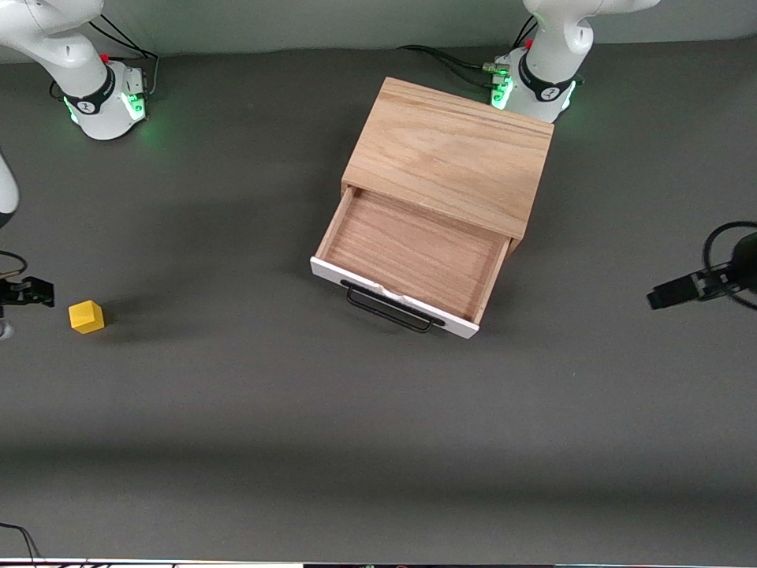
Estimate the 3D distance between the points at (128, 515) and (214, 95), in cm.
97.5
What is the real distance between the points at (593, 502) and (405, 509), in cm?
34.1
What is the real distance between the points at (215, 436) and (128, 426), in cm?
17.6
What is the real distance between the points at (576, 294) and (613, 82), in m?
0.580
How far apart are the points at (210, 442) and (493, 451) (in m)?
0.543
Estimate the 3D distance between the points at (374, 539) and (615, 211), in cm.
86.5
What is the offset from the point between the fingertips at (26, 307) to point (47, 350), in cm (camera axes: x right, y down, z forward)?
-5.4, 9.9, 18.2
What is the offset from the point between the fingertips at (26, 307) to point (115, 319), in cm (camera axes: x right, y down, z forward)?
8.0, 3.4, 20.4
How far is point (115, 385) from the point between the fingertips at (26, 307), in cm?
24.4
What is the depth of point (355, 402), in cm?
102.3
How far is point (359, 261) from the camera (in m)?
1.001
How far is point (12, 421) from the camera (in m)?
1.029
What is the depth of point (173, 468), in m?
0.994
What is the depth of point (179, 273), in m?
1.134
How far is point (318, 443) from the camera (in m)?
0.997
